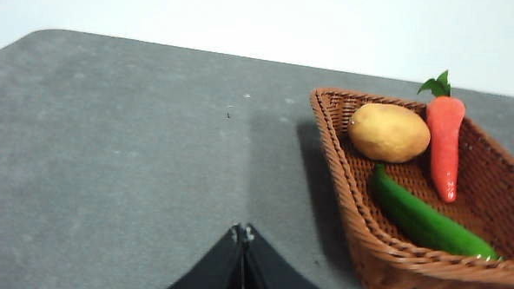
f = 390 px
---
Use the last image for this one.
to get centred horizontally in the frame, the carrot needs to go left.
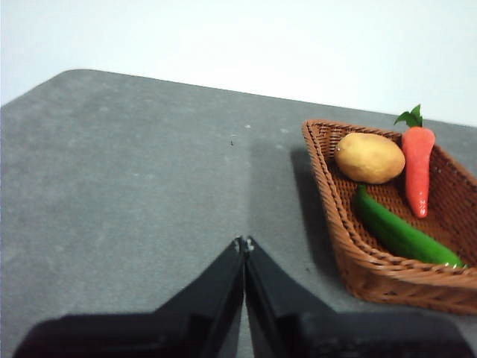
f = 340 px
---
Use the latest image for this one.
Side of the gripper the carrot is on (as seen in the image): right
